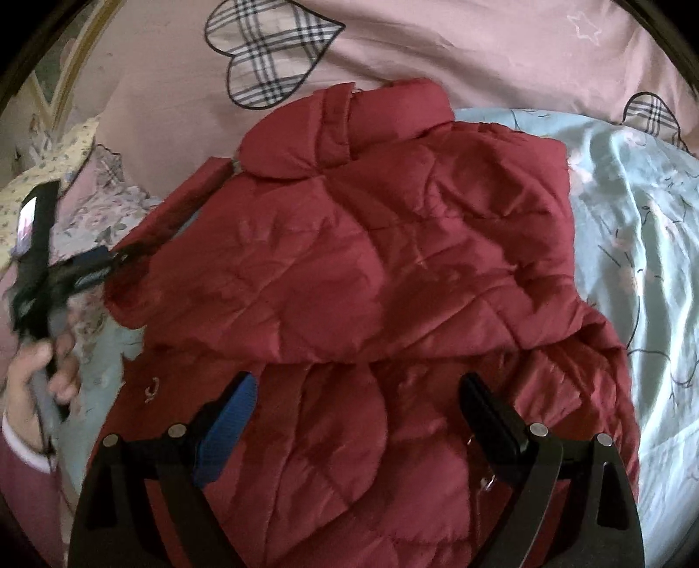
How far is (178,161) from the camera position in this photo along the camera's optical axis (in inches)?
15.44

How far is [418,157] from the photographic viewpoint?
0.178m

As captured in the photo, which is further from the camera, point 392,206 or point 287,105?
point 287,105

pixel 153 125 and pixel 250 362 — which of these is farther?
pixel 153 125

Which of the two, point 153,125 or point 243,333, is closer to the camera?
point 243,333

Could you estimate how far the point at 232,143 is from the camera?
1.166ft

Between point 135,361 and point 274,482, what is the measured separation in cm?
22.3

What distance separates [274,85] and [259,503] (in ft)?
1.450

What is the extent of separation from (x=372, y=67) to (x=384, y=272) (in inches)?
10.52

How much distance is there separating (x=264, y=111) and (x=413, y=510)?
45.3 cm

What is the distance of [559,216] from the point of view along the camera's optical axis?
135 mm

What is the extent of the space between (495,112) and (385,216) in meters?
0.226

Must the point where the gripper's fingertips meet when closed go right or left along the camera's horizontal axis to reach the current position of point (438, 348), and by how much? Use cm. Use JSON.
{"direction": "right", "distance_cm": 4.6}

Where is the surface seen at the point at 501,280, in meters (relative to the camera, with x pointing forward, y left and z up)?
(0.145, -0.089, 0.010)

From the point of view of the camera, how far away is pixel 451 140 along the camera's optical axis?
0.559ft

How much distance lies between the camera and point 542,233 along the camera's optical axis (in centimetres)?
13.9

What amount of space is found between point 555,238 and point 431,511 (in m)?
0.174

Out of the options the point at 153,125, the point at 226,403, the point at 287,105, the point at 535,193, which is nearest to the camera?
the point at 226,403

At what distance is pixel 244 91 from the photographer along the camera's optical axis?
0.273 metres

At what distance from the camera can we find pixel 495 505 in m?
0.088

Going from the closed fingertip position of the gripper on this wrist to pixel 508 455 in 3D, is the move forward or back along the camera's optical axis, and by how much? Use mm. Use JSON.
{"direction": "back", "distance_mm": 68}

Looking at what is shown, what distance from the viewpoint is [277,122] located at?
0.860 feet

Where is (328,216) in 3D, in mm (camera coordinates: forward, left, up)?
(209, 20, 65)

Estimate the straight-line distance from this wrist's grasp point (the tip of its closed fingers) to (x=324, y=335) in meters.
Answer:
0.045

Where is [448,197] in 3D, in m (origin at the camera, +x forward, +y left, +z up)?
(0.168, -0.065, 0.068)

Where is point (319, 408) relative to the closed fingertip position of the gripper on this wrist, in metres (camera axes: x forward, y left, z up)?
(0.027, 0.022, -0.032)

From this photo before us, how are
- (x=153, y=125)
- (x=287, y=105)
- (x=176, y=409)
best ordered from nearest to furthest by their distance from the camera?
(x=176, y=409) < (x=287, y=105) < (x=153, y=125)
